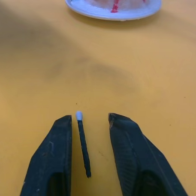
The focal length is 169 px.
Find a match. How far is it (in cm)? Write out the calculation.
Position in the image: (83, 143)
Edges: (78, 111), (88, 177)
Apparent size = √((88 − 78)² + (177 − 111)²) = 67 px
Real size ≈ 4.0 cm
Distance = focal length × real size ÷ apparent size = 169 × 4.0 ÷ 67 = 10.1 cm
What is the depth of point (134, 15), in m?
0.180
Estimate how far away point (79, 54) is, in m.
0.149
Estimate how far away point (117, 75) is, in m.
0.133
